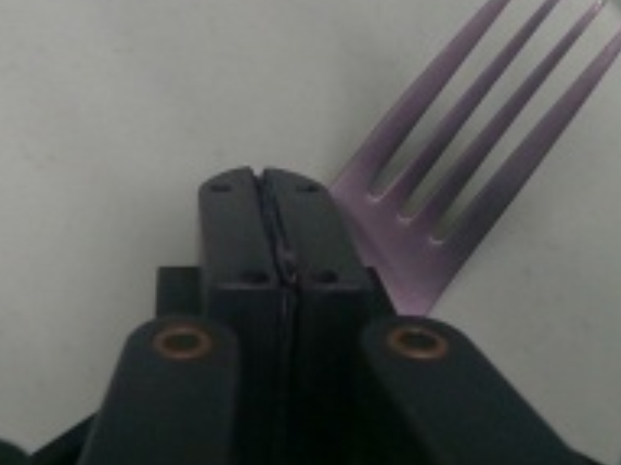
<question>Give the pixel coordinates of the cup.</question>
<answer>No cup in view</answer>
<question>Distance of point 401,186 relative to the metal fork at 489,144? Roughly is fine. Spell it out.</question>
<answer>Twenty-six millimetres</answer>
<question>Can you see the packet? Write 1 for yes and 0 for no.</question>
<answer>0</answer>
